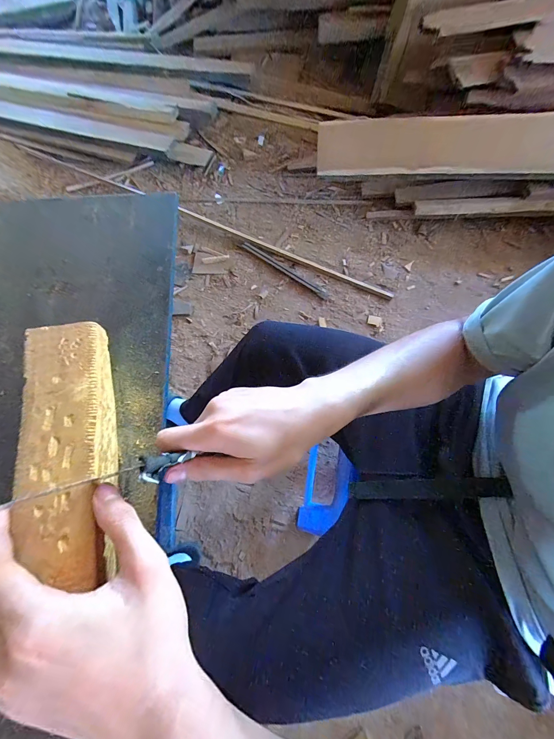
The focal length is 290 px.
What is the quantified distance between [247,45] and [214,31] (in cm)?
21.5

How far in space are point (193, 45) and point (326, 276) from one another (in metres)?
1.791

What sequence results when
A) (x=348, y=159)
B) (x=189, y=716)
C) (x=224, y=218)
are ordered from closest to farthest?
(x=189, y=716), (x=348, y=159), (x=224, y=218)

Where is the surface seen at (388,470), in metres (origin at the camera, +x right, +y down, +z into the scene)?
(0.163, 0.147, 0.420)

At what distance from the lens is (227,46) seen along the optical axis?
1.680 meters

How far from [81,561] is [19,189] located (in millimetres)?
1835

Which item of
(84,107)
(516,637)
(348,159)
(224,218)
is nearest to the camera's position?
(516,637)

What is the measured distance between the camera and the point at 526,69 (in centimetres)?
98.9

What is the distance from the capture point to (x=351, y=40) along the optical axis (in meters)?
1.340

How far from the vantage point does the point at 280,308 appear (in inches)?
45.10

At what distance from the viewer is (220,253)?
1256 millimetres

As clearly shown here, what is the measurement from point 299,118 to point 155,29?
3.752ft

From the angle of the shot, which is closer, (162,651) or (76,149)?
(162,651)

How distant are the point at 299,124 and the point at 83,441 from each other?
1.805m

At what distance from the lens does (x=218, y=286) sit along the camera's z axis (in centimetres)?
120.1

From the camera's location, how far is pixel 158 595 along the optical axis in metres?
0.175

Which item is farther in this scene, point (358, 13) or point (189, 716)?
point (358, 13)

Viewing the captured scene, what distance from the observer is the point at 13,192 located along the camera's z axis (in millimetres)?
1322

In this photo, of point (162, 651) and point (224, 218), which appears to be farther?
point (224, 218)

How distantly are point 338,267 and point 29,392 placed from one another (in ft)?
3.843

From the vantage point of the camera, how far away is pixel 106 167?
1440 mm

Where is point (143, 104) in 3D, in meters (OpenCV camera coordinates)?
(-0.652, -1.299, 1.412)

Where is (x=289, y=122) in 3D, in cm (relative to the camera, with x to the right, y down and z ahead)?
(6.4, -126.4, 147.3)
